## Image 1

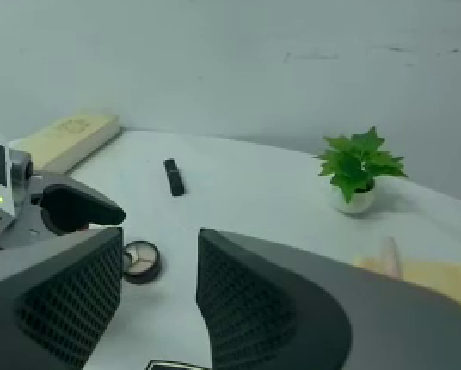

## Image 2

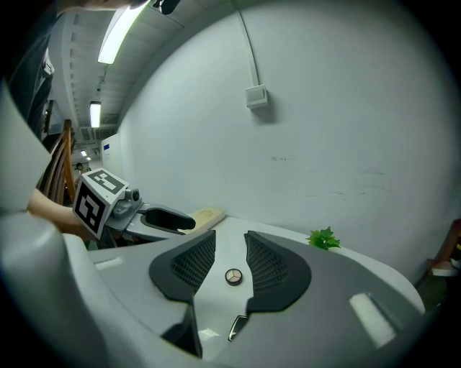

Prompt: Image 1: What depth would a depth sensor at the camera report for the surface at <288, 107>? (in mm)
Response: 468 millimetres

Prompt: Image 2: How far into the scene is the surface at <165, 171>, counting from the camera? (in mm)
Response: 837 millimetres

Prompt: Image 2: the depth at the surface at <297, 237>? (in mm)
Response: 382 millimetres

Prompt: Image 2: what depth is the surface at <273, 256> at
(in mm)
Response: 69 millimetres

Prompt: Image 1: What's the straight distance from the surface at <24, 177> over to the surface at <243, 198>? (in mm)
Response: 289 millimetres

